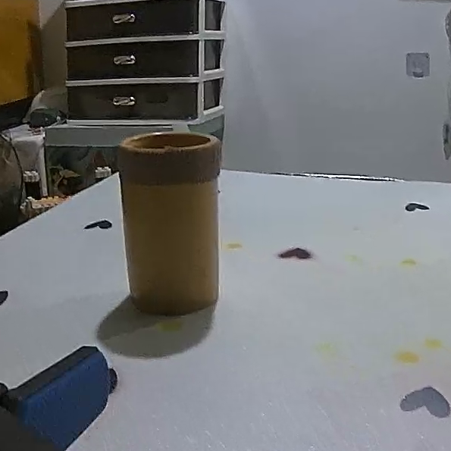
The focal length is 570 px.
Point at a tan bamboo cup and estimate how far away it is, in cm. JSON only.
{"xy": [167, 171], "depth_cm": 36.1}
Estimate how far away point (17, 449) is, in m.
0.072
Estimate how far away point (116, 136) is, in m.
1.109
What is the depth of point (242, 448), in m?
0.261
